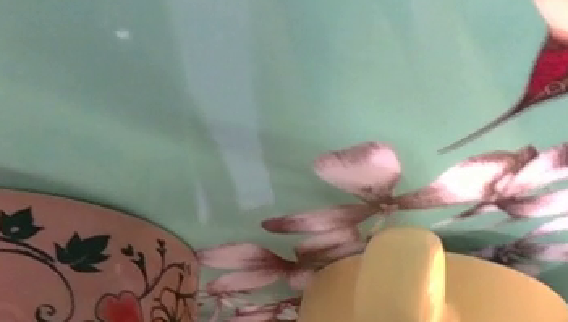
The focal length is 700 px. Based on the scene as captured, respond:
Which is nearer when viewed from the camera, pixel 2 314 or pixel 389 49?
pixel 389 49

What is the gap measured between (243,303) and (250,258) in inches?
1.42

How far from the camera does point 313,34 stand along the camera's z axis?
109 mm

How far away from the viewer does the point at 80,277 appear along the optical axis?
14.2 cm

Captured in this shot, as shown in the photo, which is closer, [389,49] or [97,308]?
[389,49]

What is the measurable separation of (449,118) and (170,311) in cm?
7.5

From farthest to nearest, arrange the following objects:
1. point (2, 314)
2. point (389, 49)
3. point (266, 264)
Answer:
1. point (266, 264)
2. point (2, 314)
3. point (389, 49)

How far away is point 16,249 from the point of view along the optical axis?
0.458ft

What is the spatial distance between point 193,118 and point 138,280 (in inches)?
1.68

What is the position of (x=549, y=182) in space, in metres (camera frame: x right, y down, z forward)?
(0.059, 0.004, 0.150)

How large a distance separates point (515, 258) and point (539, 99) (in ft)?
0.263

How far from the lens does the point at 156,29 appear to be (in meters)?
0.108

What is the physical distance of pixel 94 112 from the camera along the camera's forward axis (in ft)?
0.413

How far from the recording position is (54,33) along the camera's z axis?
10.9cm

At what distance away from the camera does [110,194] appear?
15.2 cm

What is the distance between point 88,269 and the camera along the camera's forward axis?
0.471 ft

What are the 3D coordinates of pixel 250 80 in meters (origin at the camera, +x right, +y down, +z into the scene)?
(-0.005, -0.013, 0.118)

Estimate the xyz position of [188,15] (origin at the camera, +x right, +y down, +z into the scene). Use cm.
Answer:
(-1.3, -2.0, 10.5)

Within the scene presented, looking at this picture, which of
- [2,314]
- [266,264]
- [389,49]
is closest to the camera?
[389,49]

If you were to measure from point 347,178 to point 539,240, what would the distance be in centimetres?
6.7

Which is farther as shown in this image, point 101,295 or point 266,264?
point 266,264

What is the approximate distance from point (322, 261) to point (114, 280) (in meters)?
0.060

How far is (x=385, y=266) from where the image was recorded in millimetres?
137
